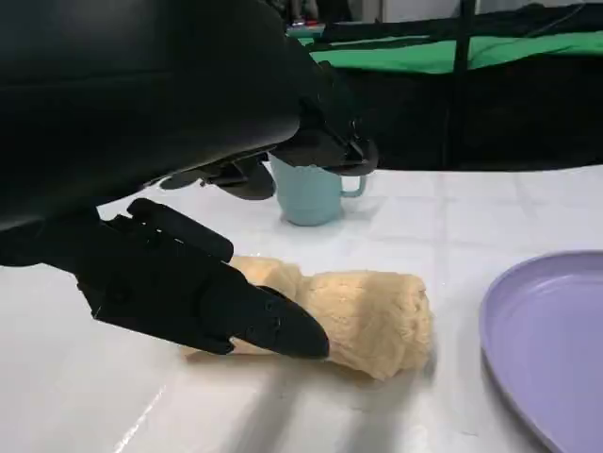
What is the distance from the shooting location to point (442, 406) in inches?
8.34

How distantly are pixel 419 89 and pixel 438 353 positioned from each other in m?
0.65

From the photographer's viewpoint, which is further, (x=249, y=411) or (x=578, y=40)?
(x=578, y=40)

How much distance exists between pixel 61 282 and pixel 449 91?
72.4 cm

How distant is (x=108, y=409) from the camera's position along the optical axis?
0.24 m

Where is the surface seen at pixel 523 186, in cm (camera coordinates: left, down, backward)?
(-25.7, -4.9, -43.6)

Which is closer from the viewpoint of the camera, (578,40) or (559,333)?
(559,333)

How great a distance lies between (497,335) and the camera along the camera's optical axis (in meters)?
0.23

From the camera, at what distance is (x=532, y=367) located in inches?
8.57

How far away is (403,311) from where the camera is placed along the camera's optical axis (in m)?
0.21

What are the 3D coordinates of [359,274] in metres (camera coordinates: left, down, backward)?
(-0.034, 0.029, -0.237)

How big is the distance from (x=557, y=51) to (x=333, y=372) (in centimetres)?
72.9

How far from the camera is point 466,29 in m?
0.64

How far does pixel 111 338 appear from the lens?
29.8 centimetres

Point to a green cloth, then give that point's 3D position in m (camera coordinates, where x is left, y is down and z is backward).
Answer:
(424, 52), at (-0.246, -0.367, -0.768)

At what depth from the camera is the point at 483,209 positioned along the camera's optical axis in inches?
15.72

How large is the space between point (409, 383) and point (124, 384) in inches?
7.54
